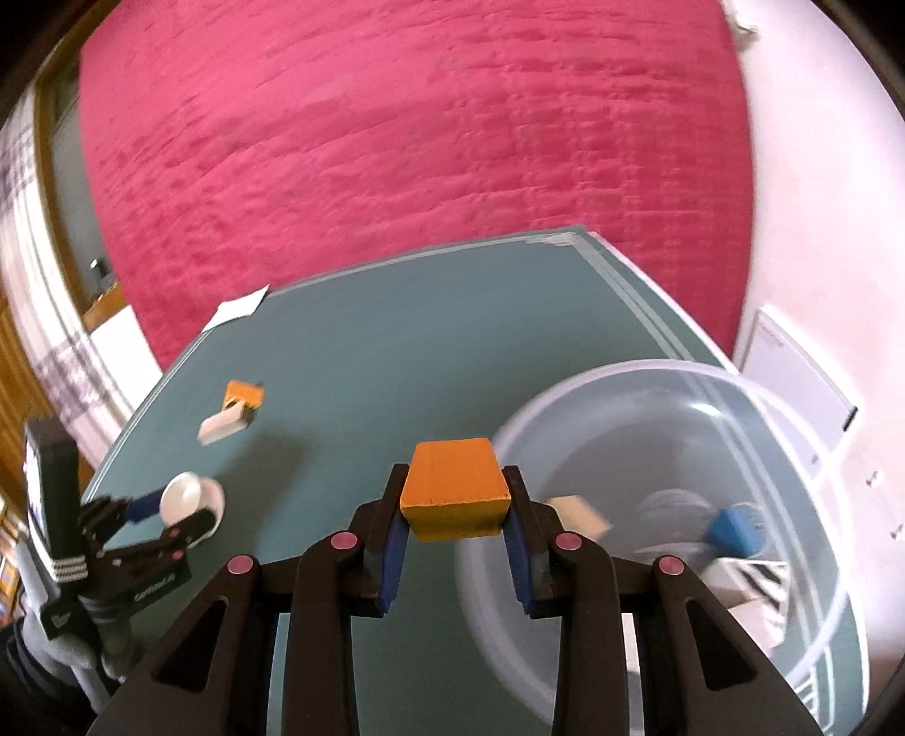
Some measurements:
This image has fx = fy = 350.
### Confirm or deny: the orange wooden block located at (457, 491) is wider than 1.2 centimetres. Write 1 for yes and 0 for no.
1

### Which object lies further away from the lens, the blue block located at (733, 533) or the orange wooden block located at (457, 491)? Answer in a sentence.
Of the blue block located at (733, 533) and the orange wooden block located at (457, 491), the one with the larger depth is the blue block.

